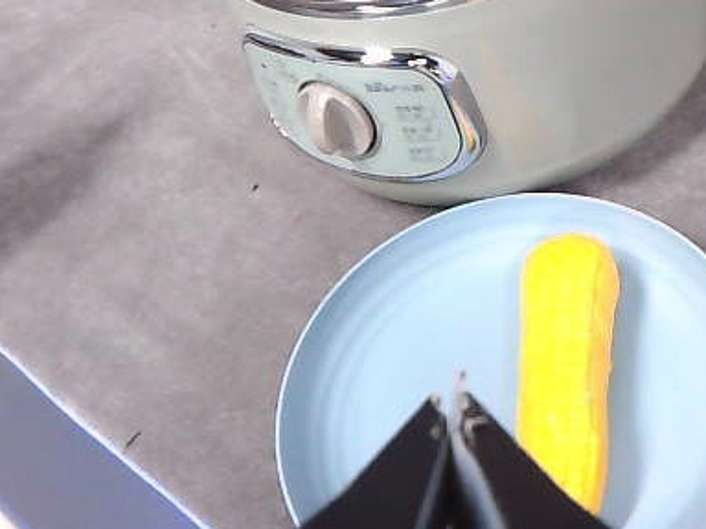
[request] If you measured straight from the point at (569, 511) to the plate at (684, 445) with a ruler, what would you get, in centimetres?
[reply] 24.4
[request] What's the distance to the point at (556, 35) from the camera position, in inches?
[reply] 12.8
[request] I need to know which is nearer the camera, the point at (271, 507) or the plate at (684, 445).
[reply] plate at (684, 445)
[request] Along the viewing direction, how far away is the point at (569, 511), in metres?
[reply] 0.090
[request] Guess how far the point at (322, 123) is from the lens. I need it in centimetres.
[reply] 36.3
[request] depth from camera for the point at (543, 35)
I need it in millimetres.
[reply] 324
